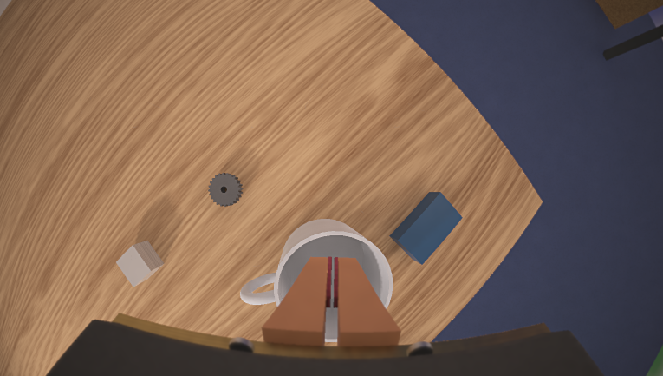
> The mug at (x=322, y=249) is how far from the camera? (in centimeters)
29.9
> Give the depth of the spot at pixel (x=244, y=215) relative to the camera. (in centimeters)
29.5
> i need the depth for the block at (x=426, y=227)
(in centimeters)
28.5
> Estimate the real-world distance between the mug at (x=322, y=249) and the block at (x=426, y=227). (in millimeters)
111
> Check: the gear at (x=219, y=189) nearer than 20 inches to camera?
yes
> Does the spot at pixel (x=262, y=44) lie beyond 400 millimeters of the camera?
no
